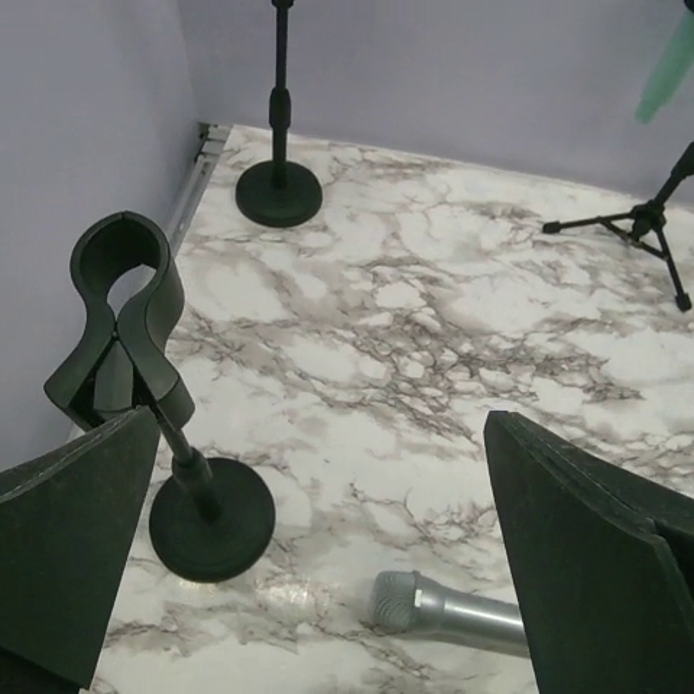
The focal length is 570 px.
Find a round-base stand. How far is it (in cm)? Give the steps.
Location: (208, 553)
Edge pixels: (155, 550), (271, 494)
Apparent size = sqrt((271 - 155)^2 + (550 - 494)^2) = 129 px
Physical size ≈ 10.8 cm
Distance = focal length * physical size / apparent size = 570 * 10.8 / 129 = 47.7 cm
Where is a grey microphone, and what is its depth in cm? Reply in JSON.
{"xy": [411, 603], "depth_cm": 44.4}
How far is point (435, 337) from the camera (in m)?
0.636
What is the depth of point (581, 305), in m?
0.679
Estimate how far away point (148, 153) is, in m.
0.649
